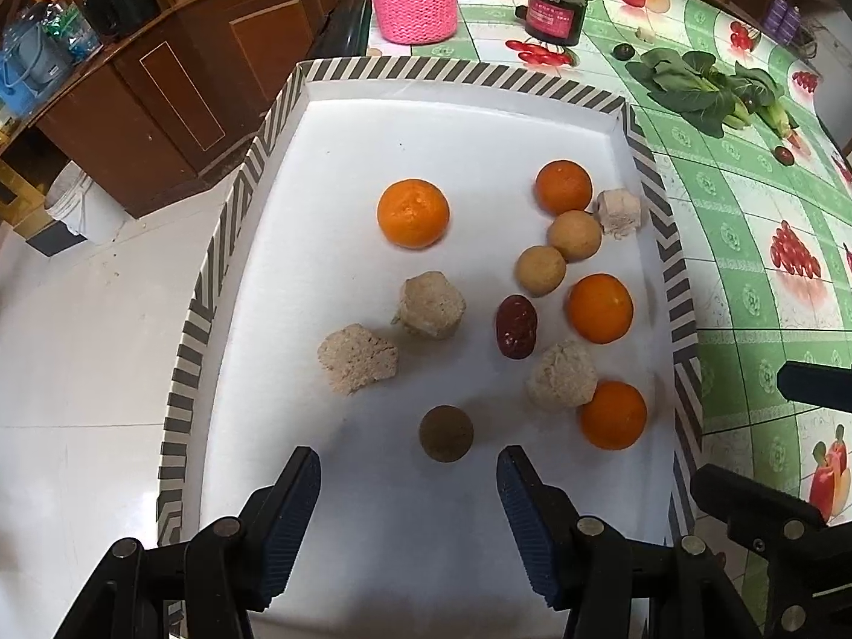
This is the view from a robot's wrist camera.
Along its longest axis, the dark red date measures 28 millimeters.
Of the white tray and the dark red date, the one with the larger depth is the white tray.
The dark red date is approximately 19 millimeters in width.
